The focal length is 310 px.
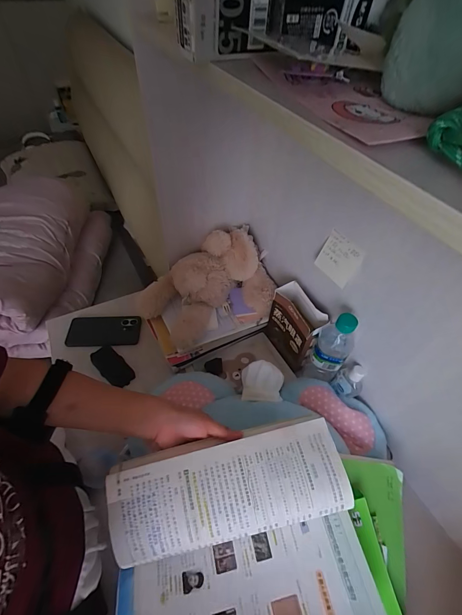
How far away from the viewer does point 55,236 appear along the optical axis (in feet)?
3.40

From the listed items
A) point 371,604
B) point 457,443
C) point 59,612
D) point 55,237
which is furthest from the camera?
point 55,237

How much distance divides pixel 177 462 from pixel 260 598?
19.3 cm

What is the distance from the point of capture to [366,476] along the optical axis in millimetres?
475

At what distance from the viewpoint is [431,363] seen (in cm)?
42.7

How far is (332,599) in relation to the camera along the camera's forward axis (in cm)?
37.0

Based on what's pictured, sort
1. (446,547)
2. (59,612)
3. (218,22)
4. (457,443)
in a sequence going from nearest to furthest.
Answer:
(218,22) → (59,612) → (457,443) → (446,547)

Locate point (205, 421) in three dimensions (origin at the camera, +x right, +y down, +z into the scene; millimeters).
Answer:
(-34, 155, 412)

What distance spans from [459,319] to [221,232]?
0.47 meters

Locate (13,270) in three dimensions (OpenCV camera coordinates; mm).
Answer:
(-648, -109, 909)

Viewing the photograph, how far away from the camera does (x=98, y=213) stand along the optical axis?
1.31 metres

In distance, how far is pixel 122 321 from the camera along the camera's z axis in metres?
0.74

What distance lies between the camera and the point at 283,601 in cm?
37.1

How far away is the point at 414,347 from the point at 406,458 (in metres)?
0.21

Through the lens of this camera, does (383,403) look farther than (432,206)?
Yes

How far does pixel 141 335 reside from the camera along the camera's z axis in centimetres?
73.0

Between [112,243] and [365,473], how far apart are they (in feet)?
4.06

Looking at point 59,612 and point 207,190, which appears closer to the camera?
point 59,612

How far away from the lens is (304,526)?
1.350 feet

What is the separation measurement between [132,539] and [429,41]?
506mm

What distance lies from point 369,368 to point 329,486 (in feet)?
0.76

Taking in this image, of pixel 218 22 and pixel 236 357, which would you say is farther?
pixel 236 357

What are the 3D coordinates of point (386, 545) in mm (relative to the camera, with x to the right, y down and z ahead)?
(231, 353, 451)
